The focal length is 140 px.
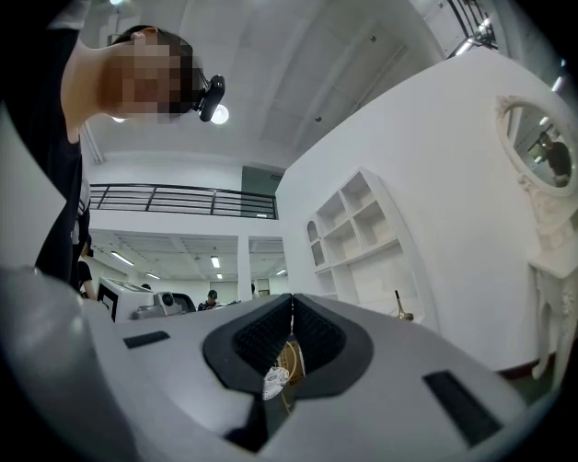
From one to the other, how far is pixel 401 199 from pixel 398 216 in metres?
0.153

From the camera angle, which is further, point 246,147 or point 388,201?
point 246,147

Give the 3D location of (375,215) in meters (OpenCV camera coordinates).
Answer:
(0.737, -0.128, 1.074)

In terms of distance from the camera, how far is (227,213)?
2900mm

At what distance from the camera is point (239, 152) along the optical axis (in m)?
3.761

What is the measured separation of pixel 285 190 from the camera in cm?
286.6

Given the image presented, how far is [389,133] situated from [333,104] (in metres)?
4.175

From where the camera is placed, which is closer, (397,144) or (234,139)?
(397,144)

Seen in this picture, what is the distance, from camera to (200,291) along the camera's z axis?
5315 millimetres

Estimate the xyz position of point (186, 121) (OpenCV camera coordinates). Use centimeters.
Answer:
(-305.0, -318.3, 290.3)

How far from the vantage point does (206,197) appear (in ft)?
9.309

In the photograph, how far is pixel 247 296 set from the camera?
7.067 ft

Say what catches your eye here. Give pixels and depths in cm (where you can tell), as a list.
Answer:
- ornate white mirror (545,151)
- railed balcony (179,201): 255.8 cm
- table lamp (400,312)

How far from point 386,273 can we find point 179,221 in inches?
118.84

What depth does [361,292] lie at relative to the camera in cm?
114.2

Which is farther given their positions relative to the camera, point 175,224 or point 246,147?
point 246,147

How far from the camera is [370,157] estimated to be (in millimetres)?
1116

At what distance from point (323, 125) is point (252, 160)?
2.771m
